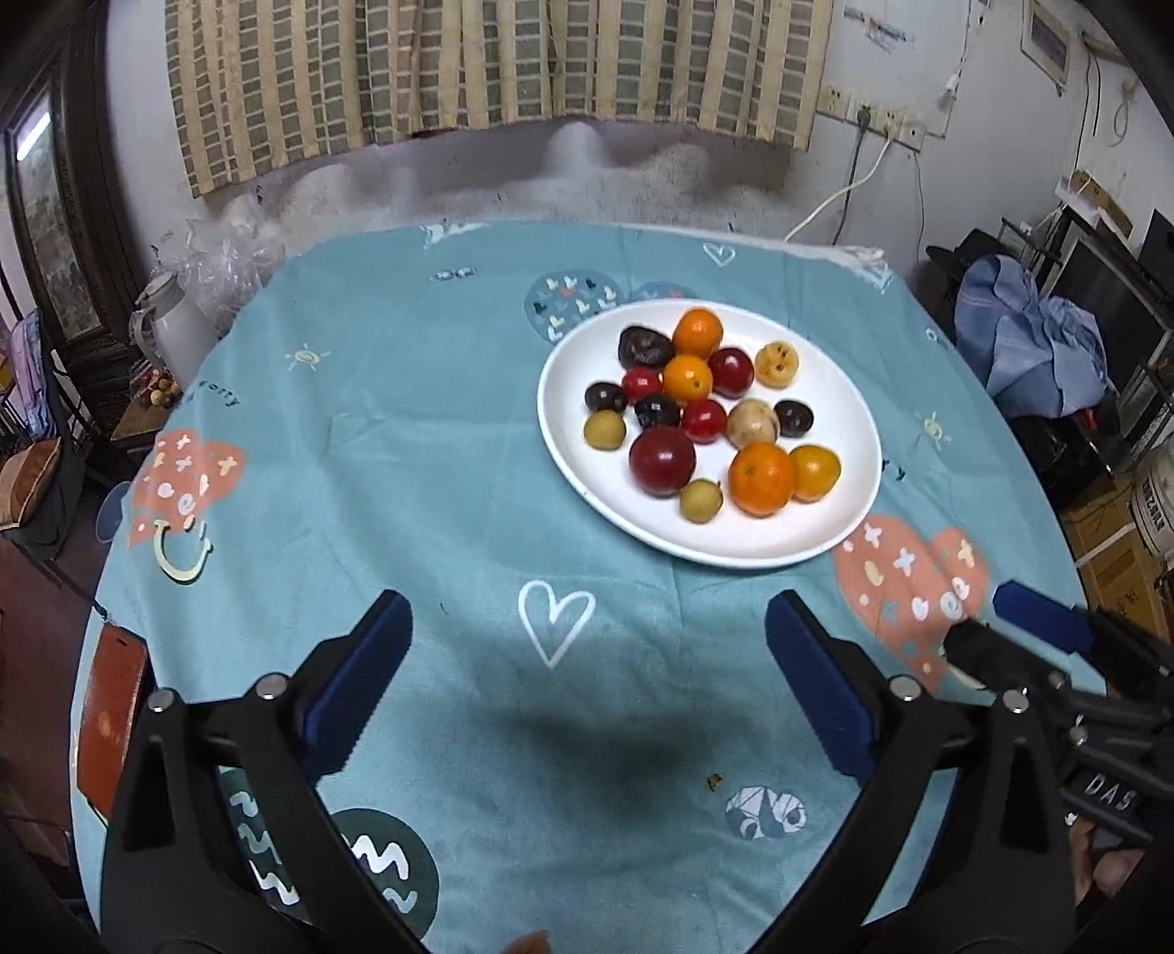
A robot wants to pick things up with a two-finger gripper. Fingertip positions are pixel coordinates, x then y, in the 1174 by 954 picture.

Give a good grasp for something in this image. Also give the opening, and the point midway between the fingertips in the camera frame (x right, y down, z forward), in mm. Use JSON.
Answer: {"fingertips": [[712, 465], [796, 517]], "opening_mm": 66, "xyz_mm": [109, 16, 279]}

